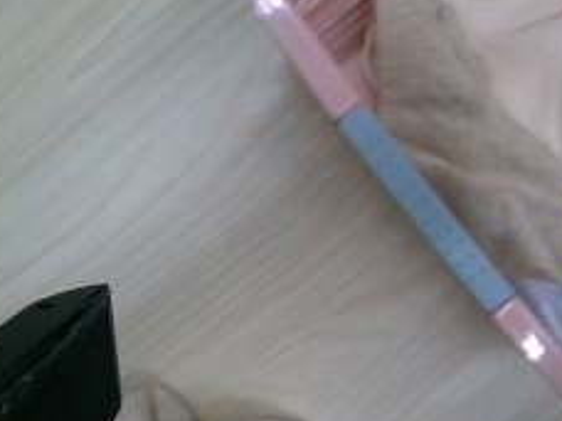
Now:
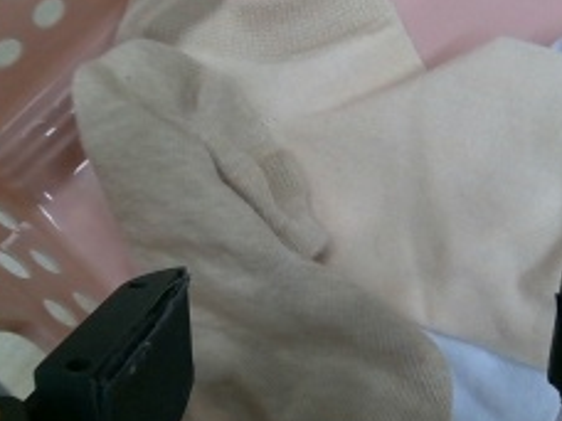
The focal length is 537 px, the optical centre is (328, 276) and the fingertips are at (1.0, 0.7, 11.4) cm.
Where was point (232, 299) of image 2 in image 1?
[452, 136]
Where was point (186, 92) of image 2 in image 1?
[437, 9]
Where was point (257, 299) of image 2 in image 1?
[469, 135]
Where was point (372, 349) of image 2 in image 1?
[534, 172]
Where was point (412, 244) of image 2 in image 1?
[558, 119]
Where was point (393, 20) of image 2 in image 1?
out of view
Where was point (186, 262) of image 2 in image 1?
[422, 114]
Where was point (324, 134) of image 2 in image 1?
[507, 46]
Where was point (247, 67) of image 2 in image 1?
[462, 1]
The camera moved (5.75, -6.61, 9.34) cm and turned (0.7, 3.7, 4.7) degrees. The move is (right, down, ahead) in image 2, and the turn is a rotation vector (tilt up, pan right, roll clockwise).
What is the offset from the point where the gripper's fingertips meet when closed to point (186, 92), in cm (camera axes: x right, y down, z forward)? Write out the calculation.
In image 1: (437, 9)
Lens distortion: small
With the camera's turn undone = (437, 9) rotated by (-0.7, -3.7, -4.7) degrees = (379, 13)
Parallax in x = 379 - 186 = 193 px
Pixels from centre = 379 - 328 = 51 px
Depth = (focal length * move right - pixels from centre * move ahead) / parallax = (537 * 5.75 - 51 * 9.34) / 193 = (3087.75 - 476.34) / 193 = 2611.41 / 193 = 13.5 cm
Right of the camera = (x - centre x) * depth / focal length = (186 - 328) * 13.5 / 537 = -3.6 cm
Down from the camera = (y - centre y) * depth / focal length = (92 - 276) * 13.5 / 537 = -4.6 cm
Offset = (right, down, depth) - fingertips = (-3.6, -4.6, 13.5) - (1.0, 0.7, 11.4) = (-4.6, -5.3, 2.1) cm
Would closing now pinch that exact spot? no
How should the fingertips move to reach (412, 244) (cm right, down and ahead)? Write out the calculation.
In image 1: (558, 119)
Lens distortion: small
With the camera's turn undone = (558, 119) rotated by (-0.7, -3.7, -4.7) degrees = (504, 113)
Parallax in y = 113 - 244 = -131 px
Pixels from centre = 113 - 276 = -163 px
Depth = (focal length * move down - pixels from centre * move ahead) / parallax = (537 * (-6.61) - (-163) * 9.34) / (-131) = (-3549.57 - (-1522.42)) / (-131) = -2027.15 / (-131) = 15.5 cm
Right of the camera = (x - centre x) * depth / focal length = (412 - 328) * 15.5 / 537 = 2.4 cm
Down from the camera = (y - centre y) * depth / focal length = (244 - 276) * 15.5 / 537 = -0.9 cm
Offset = (right, down, depth) - fingertips = (2.4, -0.9, 15.5) - (1.0, 0.7, 11.4) = (1.4, -1.6, 4.1) cm
Would closing now pinch that exact spot? no
